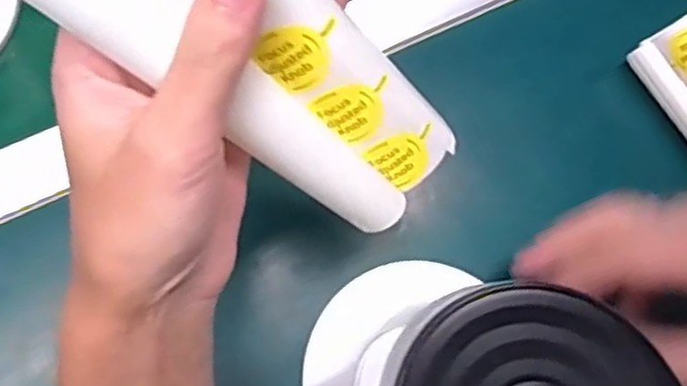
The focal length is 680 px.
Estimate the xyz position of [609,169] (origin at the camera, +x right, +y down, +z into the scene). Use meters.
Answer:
(0.150, -0.016, 0.414)

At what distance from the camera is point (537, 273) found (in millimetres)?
339

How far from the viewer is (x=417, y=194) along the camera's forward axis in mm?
412

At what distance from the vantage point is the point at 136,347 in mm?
220

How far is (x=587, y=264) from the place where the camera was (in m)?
0.324

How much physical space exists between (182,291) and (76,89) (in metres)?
0.074

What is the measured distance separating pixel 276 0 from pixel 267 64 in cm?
2.3

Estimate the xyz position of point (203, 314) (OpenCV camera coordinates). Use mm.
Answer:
(-50, 41, 245)

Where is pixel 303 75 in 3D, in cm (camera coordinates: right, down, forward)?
(-1.3, -3.8, 21.5)

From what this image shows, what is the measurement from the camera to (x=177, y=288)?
220mm

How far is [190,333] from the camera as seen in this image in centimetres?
24.0

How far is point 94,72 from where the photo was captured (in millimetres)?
199

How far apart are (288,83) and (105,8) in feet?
0.206

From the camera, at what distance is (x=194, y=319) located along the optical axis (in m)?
0.239

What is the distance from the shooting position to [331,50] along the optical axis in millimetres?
212
